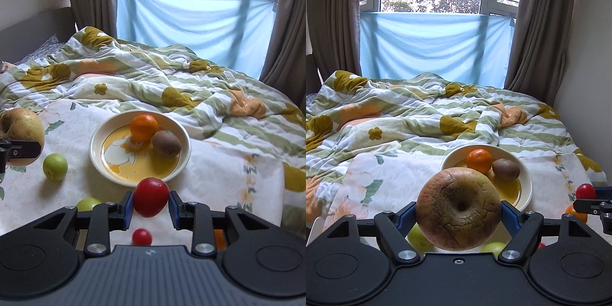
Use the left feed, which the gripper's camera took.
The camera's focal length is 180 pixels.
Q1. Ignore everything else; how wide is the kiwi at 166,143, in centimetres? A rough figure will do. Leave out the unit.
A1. 6

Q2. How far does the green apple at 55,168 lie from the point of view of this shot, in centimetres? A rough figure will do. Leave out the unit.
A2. 29

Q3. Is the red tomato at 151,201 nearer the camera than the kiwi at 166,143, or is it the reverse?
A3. red tomato

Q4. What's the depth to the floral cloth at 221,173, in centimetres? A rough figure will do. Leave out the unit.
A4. 35

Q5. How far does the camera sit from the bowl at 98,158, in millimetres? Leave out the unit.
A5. 340

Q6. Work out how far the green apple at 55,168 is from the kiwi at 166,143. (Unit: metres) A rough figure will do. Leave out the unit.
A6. 0.21

